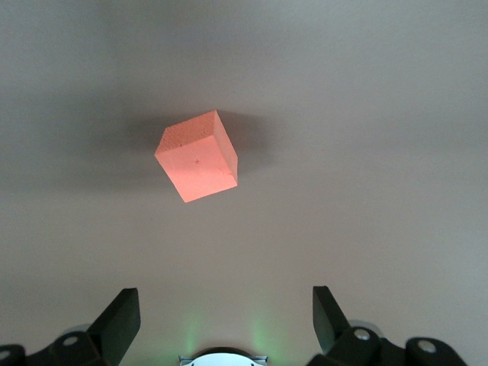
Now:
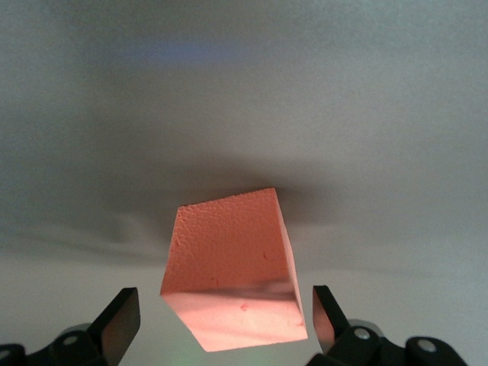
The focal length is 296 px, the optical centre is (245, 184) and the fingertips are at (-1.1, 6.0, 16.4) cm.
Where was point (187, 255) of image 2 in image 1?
[168, 141]
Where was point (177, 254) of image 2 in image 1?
[163, 141]
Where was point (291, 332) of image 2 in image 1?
[226, 180]
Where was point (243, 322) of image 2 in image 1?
[199, 174]
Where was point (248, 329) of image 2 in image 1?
[203, 179]
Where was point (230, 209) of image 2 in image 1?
[191, 122]
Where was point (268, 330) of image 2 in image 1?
[214, 179]
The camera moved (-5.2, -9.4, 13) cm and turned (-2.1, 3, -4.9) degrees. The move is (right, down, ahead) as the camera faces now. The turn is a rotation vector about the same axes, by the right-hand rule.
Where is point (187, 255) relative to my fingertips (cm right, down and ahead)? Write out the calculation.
Same point in image 1: (168, 141)
Lens distortion: small
Corrected for the turn = (168, 141) rotated by (2.1, -3, 4.9) degrees = (155, 122)
Disparity in y = 122 - 255 = -133 px
Pixels from centre = 122 - 184 = -62 px
Depth = (focal length * move down - pixels from centre * move ahead) / disparity = (296 * (-9.4) - (-62) * 13) / (-133) = (-2782.4 - (-806)) / (-133) = -1976.4 / (-133) = 14.9 cm
Right of the camera = (x - centre x) * depth / focal length = (187 - 245) * 14.9 / 296 = -2.9 cm
Down from the camera = (y - centre y) * depth / focal length = (255 - 184) * 14.9 / 296 = 3.6 cm
From the fingertips = (right, down, depth) - fingertips = (-2.9, 3.6, 14.9) - (-1.1, 6.0, 16.4) = (-1.8, -2.4, -1.5) cm
Between the fingers? no
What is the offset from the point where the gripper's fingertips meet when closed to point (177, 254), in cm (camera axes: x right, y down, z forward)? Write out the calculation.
Same point in image 1: (163, 141)
Lens distortion: small
Corrected for the turn = (163, 141) rotated by (2.1, -3, 4.9) degrees = (150, 121)
Disparity in y = 121 - 254 = -133 px
Pixels from centre = 121 - 184 = -63 px
Depth = (focal length * move down - pixels from centre * move ahead) / disparity = (296 * (-9.4) - (-63) * 13) / (-133) = (-2782.4 - (-819)) / (-133) = -1963.4 / (-133) = 14.8 cm
Right of the camera = (x - centre x) * depth / focal length = (177 - 245) * 14.8 / 296 = -3.4 cm
Down from the camera = (y - centre y) * depth / focal length = (254 - 184) * 14.8 / 296 = 3.5 cm
From the fingertips = (right, down, depth) - fingertips = (-3.4, 3.5, 14.8) - (-1.1, 6.0, 16.4) = (-2.3, -2.5, -1.6) cm
Between the fingers? no
